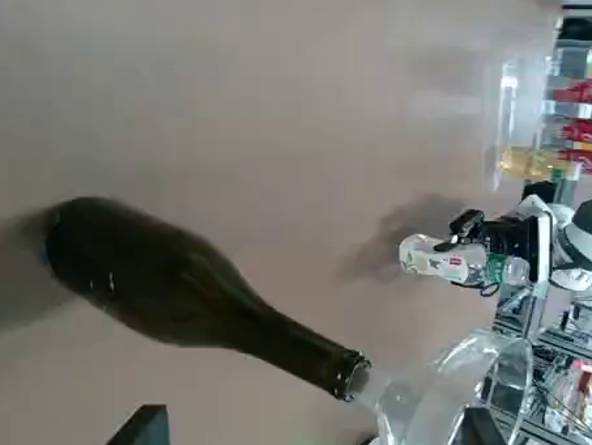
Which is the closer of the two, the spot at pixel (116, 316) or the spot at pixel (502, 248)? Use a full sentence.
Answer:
For the spot at pixel (116, 316) versus the spot at pixel (502, 248), closer to the camera is the spot at pixel (116, 316).
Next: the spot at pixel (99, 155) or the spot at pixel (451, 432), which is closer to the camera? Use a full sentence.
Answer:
From the camera's viewpoint, the closer of the spot at pixel (99, 155) and the spot at pixel (451, 432) is the spot at pixel (451, 432).
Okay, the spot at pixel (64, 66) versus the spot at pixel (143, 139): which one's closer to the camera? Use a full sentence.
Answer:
Of the two, the spot at pixel (64, 66) and the spot at pixel (143, 139), the one nearest the camera is the spot at pixel (64, 66).
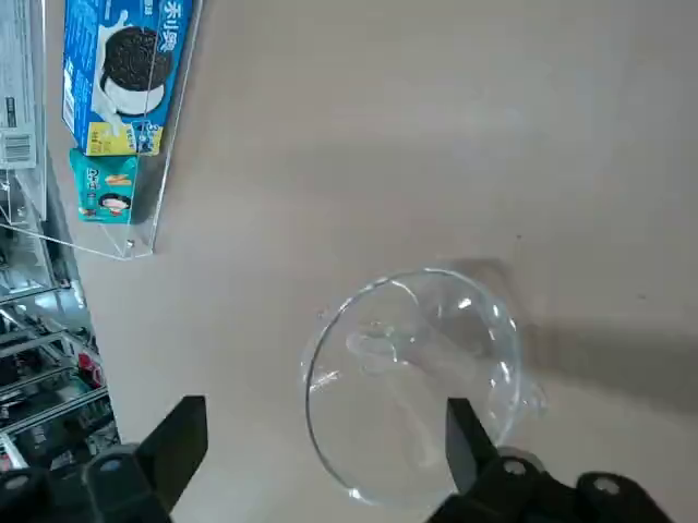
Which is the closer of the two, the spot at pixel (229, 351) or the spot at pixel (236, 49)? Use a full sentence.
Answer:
For the spot at pixel (229, 351) versus the spot at pixel (236, 49), closer to the camera is the spot at pixel (236, 49).
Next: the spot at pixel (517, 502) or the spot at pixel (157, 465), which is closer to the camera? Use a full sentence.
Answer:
From the camera's viewpoint, the closer of the spot at pixel (517, 502) and the spot at pixel (157, 465) is the spot at pixel (517, 502).
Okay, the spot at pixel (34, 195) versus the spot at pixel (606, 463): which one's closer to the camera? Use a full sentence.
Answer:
Of the two, the spot at pixel (34, 195) and the spot at pixel (606, 463), the one nearest the camera is the spot at pixel (606, 463).
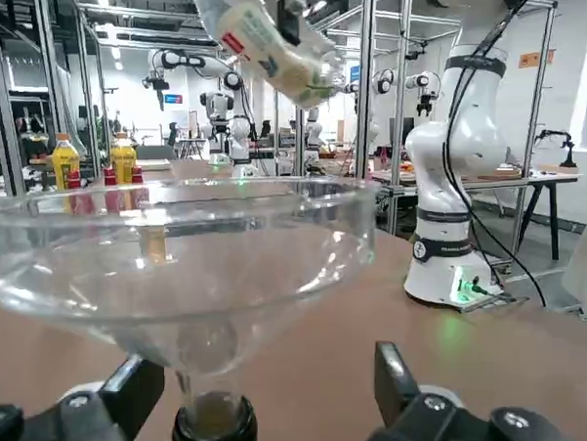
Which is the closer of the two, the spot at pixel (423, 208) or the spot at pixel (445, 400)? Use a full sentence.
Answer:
For the spot at pixel (423, 208) versus the spot at pixel (445, 400), closer to the camera is the spot at pixel (445, 400).
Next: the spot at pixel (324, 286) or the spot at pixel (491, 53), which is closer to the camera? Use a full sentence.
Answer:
From the camera's viewpoint, the closer of the spot at pixel (324, 286) and the spot at pixel (491, 53) is the spot at pixel (324, 286).
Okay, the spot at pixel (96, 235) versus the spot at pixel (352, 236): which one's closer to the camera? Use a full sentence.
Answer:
Of the two, the spot at pixel (96, 235) and the spot at pixel (352, 236), the one nearest the camera is the spot at pixel (96, 235).
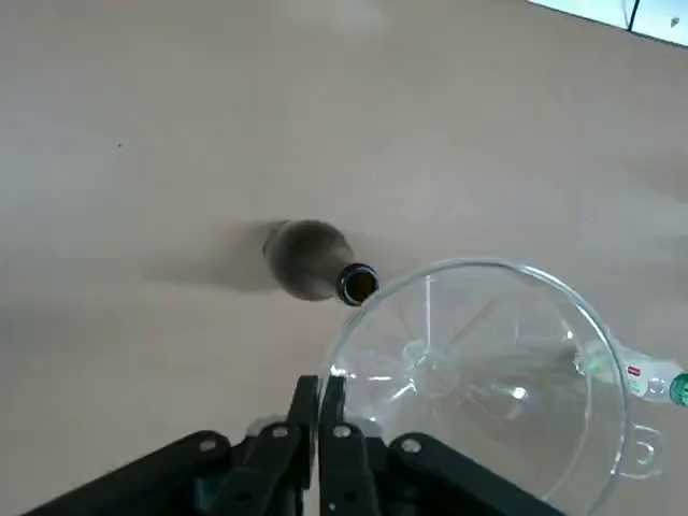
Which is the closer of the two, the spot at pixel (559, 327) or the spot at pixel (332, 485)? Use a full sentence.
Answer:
For the spot at pixel (559, 327) versus the spot at pixel (332, 485), closer to the camera is the spot at pixel (332, 485).
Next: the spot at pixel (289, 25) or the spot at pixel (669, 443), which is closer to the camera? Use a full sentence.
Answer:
From the camera's viewpoint, the closer of the spot at pixel (289, 25) and the spot at pixel (669, 443) is the spot at pixel (289, 25).
